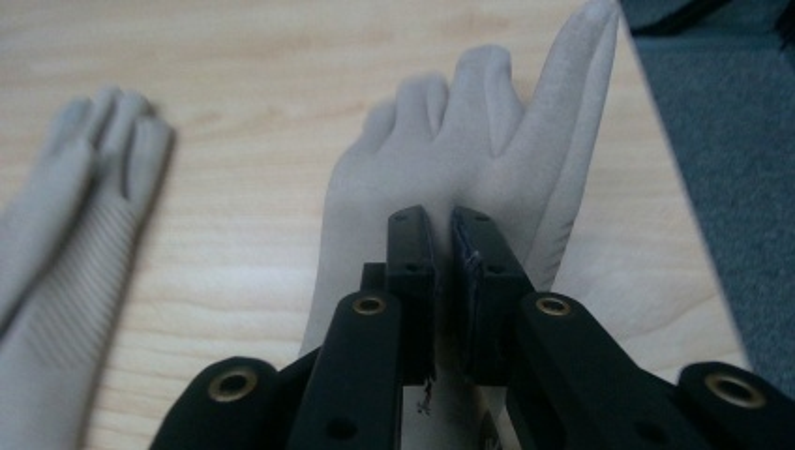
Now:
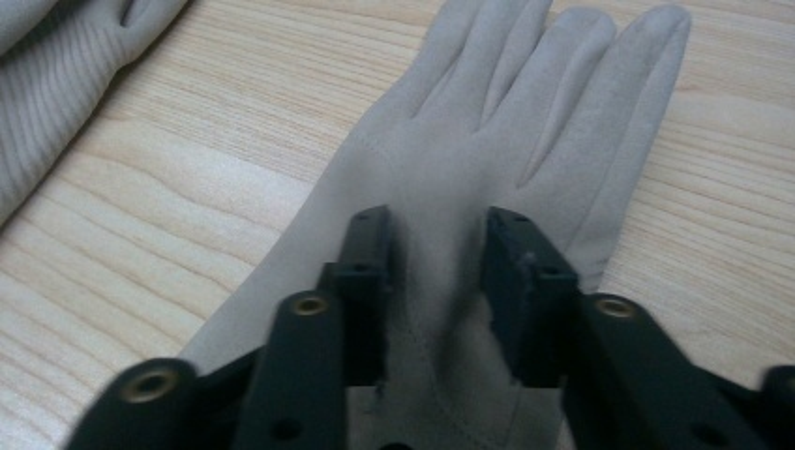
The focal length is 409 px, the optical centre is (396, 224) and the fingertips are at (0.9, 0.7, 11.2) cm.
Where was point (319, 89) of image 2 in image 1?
[287, 191]
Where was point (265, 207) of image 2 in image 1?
[278, 295]
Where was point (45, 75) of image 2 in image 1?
[87, 258]
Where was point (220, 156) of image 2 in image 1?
[232, 269]
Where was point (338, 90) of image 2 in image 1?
[301, 187]
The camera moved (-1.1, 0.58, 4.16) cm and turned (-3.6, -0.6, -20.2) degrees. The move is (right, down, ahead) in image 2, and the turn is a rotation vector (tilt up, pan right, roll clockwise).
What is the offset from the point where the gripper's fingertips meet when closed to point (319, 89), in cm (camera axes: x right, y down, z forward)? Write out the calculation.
In image 1: (287, 191)
Lens distortion: small
Without the rotation = (287, 191) rotated by (3.6, 0.6, 20.2) degrees = (313, 130)
Disparity in y = 130 - 89 = 41 px
Pixels from centre = 130 - 224 = -94 px
Depth = (focal length * move down - pixels from centre * move ahead) / disparity = (409 * 0.58 - (-94) * 4.16) / 41 = (237.22 - (-391.04)) / 41 = 628.26 / 41 = 15.3 cm
Right of the camera = (x - centre x) * depth / focal length = (319 - 396) * 15.3 / 409 = -2.9 cm
Down from the camera = (y - centre y) * depth / focal length = (89 - 224) * 15.3 / 409 = -5.1 cm
Offset = (right, down, depth) - fingertips = (-2.9, -5.1, 15.3) - (0.9, 0.7, 11.2) = (-3.8, -5.8, 4.1) cm
Between the fingers? no
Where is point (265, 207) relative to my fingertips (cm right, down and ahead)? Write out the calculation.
In image 1: (278, 295)
Lens distortion: small
Without the rotation = (278, 295) rotated by (3.6, 0.6, 20.2) degrees = (271, 225)
Disparity in y = 225 - 207 = 18 px
Pixels from centre = 225 - 224 = 1 px
Depth = (focal length * move down - pixels from centre * move ahead) / disparity = (409 * 0.58 - 1 * 4.16) / 18 = (237.22 - 4.16) / 18 = 233.06 / 18 = 12.9 cm
Right of the camera = (x - centre x) * depth / focal length = (265 - 396) * 12.9 / 409 = -4.1 cm
Down from the camera = (y - centre y) * depth / focal length = (207 - 224) * 12.9 / 409 = -0.5 cm
Offset = (right, down, depth) - fingertips = (-4.1, -0.5, 12.9) - (0.9, 0.7, 11.2) = (-5.0, -1.2, 1.7) cm
Between the fingers? no
